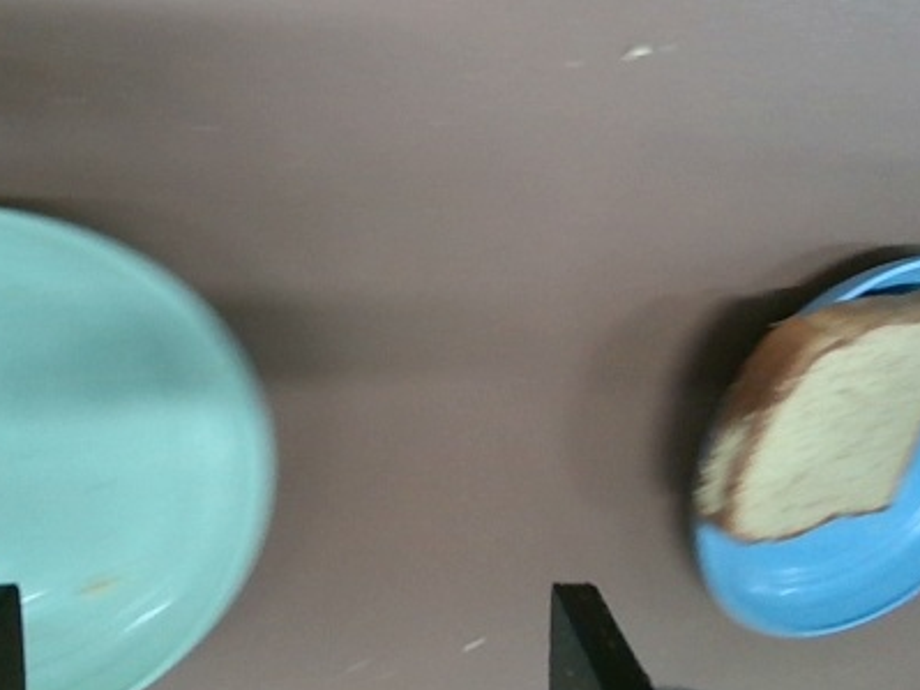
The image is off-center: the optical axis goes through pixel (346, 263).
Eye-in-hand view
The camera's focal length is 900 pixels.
Operator: Determine where the bread slice lies with respect to the gripper's fingertips, reporting x, y, z in centimeters with camera axes x right, y down, z forward.
Robot: 20.3, -0.6, 19.0
